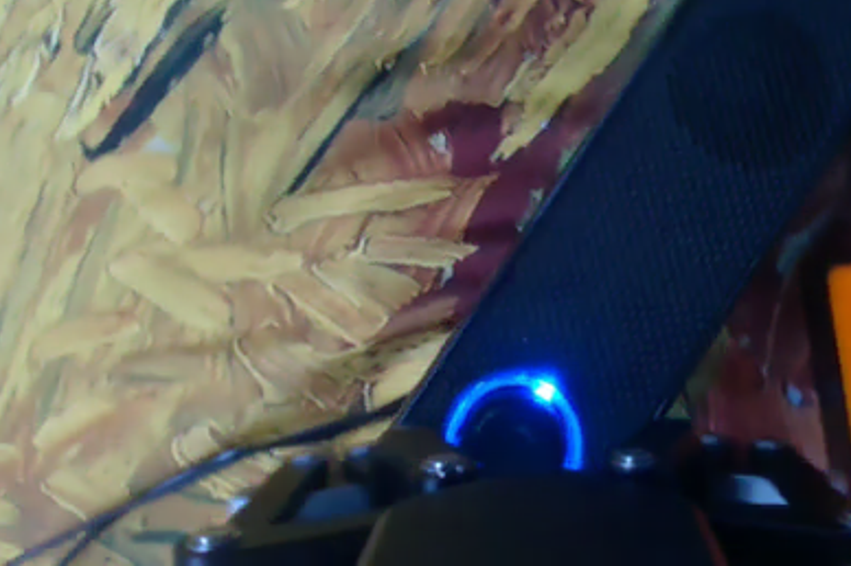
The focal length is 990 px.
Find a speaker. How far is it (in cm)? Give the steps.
Location: (577, 347)
Opposite edges: (575, 160), (748, 277)
Size in the image = √((748 − 575)² + (277 − 160)²) = 209 px
Real size ≈ 5.7 cm
Depth = focal length × real size / size in the image = 990 × 5.7 / 209 = 27.0 cm
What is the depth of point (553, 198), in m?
0.270
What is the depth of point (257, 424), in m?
0.309
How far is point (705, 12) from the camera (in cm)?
27.4
